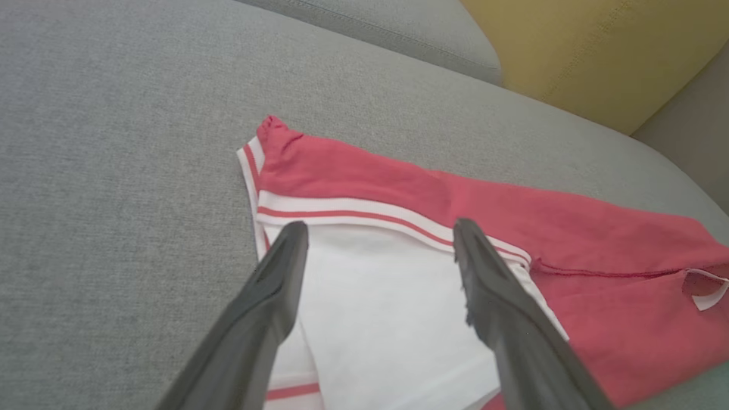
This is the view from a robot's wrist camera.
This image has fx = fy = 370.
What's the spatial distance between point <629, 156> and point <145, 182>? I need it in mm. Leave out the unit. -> 574
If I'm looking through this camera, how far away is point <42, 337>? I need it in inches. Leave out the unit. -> 5.3
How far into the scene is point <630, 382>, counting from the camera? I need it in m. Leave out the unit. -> 0.212
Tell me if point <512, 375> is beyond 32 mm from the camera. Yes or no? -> Yes
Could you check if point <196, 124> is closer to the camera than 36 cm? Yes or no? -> Yes
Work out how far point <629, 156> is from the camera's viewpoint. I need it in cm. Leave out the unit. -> 49.6
